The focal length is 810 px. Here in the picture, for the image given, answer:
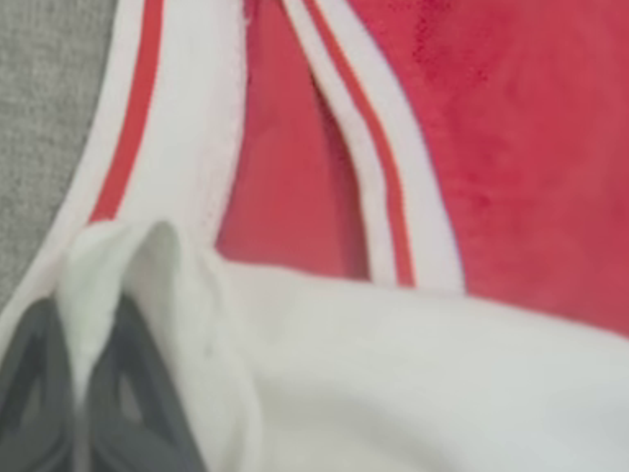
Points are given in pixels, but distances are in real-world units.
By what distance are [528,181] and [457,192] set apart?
0.049 feet

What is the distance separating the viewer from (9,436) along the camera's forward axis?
0.251ft

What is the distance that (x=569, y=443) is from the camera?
0.112 meters

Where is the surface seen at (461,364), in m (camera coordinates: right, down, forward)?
(0.018, 0.017, 0.112)

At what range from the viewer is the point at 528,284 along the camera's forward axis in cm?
14.3

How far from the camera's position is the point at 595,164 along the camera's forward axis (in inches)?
6.40

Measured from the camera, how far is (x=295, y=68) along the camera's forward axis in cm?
14.6

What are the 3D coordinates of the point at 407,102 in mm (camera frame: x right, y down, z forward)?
(15, -24, 151)

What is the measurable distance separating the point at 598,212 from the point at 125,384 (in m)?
0.102

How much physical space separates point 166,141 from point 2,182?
0.027 metres

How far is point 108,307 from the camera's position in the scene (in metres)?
0.089

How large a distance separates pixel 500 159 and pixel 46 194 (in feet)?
0.266

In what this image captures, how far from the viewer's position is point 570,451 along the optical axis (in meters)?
0.112

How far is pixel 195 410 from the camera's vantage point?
94 millimetres

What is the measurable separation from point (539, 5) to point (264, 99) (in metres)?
0.064

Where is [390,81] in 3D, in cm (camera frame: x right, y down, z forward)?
(1.3, -2.8, 15.2)

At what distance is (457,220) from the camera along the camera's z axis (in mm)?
144
